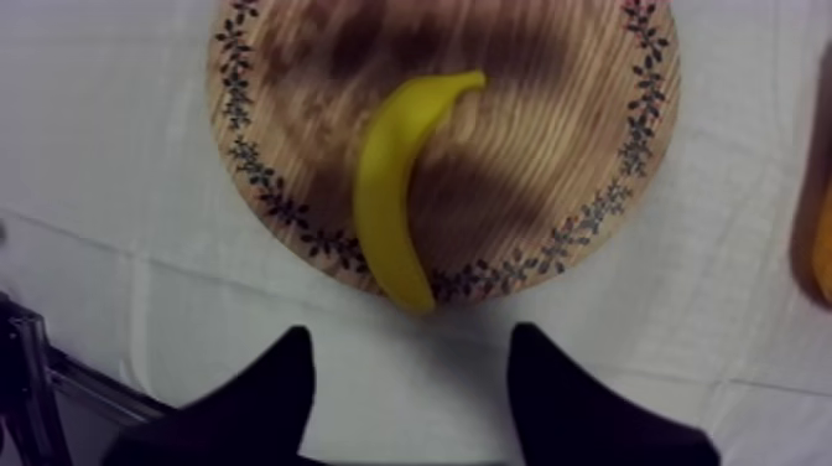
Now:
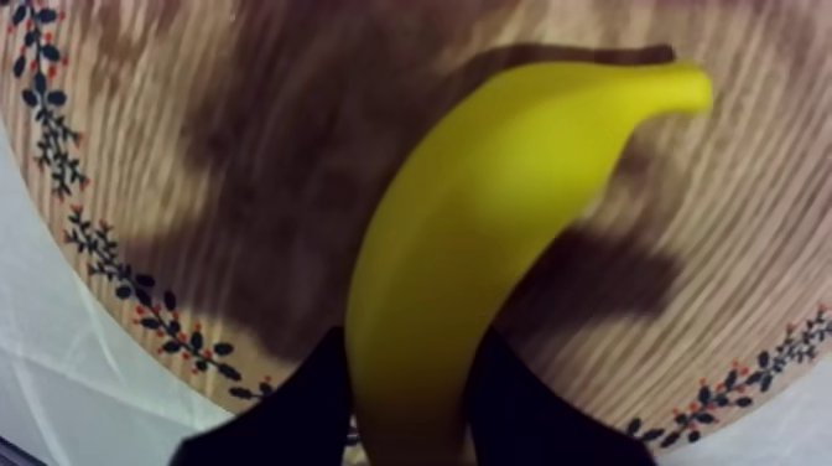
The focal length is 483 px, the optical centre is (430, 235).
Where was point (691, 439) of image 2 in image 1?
[559, 269]
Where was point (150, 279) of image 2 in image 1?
[272, 171]
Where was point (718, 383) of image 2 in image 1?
[561, 226]
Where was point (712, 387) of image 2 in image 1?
[558, 228]
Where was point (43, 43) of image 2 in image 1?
[240, 60]
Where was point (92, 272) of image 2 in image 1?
[238, 169]
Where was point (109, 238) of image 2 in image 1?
[255, 150]
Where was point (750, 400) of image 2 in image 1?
[588, 240]
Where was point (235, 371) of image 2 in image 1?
[306, 223]
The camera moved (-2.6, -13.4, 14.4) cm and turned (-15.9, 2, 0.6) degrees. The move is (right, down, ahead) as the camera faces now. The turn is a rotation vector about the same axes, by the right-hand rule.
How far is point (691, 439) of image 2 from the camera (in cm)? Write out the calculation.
Match in image 1: (559, 269)
Lens distortion: too large to triangulate
Estimated depth ≈ 14.5 cm
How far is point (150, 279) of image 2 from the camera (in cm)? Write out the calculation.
Match in image 1: (272, 171)
Lens distortion: too large to triangulate
Estimated depth ≈ 13.2 cm
